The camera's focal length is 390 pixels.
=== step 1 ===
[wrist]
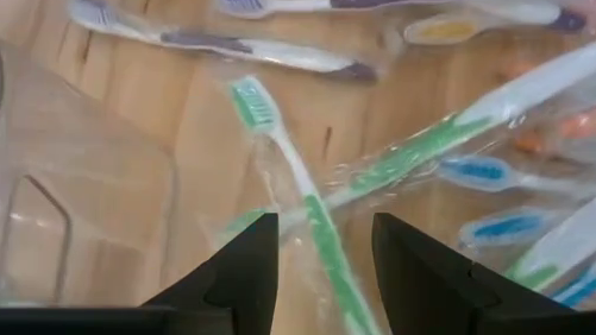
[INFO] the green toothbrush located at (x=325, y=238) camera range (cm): 17
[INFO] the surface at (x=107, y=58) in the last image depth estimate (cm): 23
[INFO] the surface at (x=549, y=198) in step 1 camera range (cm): 15
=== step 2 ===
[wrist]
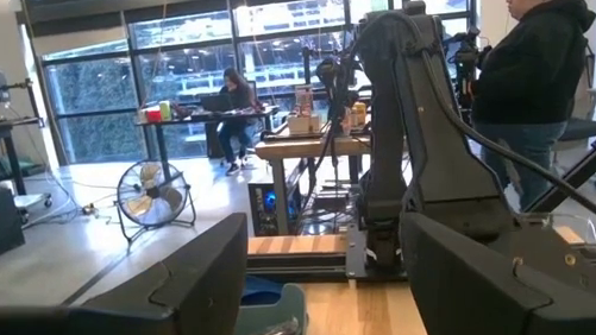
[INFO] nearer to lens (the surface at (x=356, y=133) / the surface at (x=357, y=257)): surface at (x=357, y=257)
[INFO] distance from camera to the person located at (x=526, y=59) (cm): 155
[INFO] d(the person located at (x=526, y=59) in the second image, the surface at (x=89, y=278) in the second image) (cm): 282
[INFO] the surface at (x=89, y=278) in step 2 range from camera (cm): 259
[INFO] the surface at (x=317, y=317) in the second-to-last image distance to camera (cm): 17
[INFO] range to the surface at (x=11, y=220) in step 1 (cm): 23
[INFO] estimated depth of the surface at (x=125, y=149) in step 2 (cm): 472
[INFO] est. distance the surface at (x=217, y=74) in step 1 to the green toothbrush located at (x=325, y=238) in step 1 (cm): 11
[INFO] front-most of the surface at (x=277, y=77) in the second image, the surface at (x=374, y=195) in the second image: surface at (x=374, y=195) in the second image
